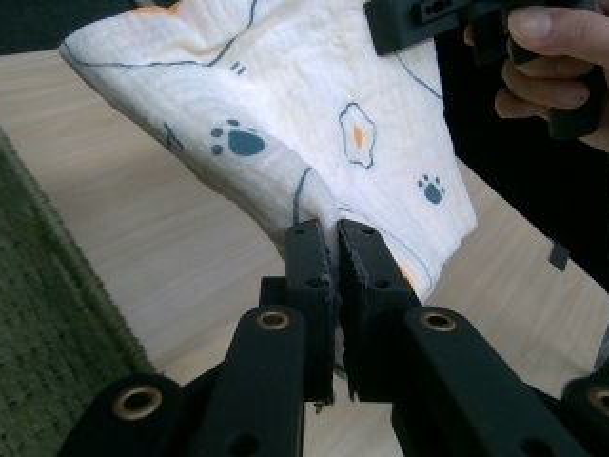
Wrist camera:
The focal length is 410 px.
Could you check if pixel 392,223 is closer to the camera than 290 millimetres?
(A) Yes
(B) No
A
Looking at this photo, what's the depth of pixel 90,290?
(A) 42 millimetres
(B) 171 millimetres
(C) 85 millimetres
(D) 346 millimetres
B
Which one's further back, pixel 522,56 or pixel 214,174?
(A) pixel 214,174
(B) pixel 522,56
B
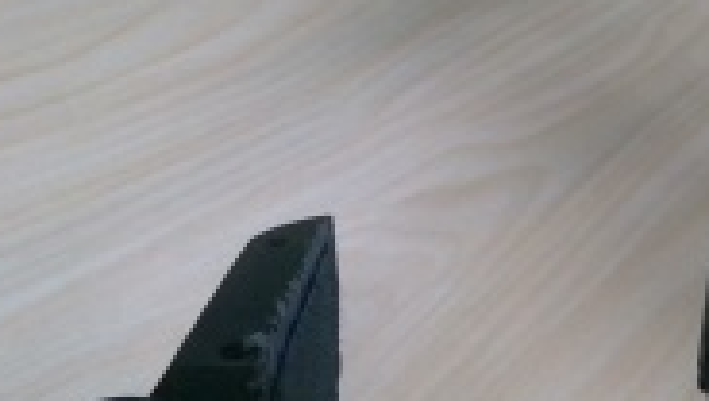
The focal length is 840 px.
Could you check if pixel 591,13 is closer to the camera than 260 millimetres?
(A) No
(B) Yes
A
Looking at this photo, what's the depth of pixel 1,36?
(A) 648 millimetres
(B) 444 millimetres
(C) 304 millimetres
C
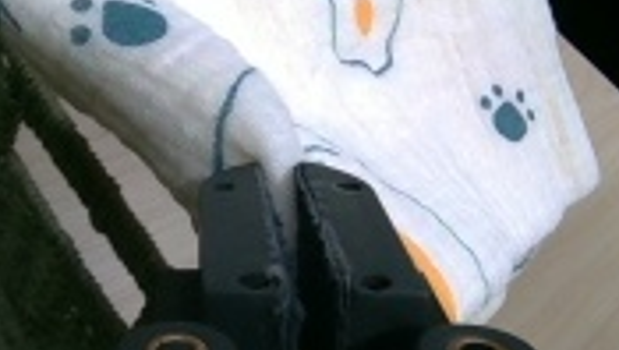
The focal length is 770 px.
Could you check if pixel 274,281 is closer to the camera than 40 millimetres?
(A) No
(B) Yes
A
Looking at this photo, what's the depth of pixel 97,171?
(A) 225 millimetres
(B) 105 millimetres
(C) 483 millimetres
A
